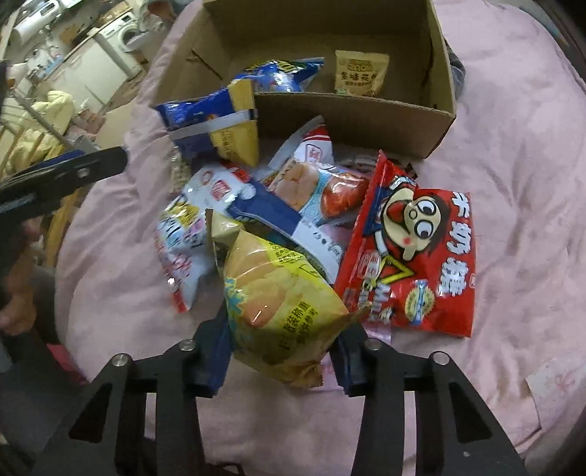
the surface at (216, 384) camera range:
7 cm
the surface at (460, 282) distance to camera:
11 cm
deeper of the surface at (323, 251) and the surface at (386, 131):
the surface at (386, 131)
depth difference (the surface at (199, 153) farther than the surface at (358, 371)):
11 cm
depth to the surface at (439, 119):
12 cm
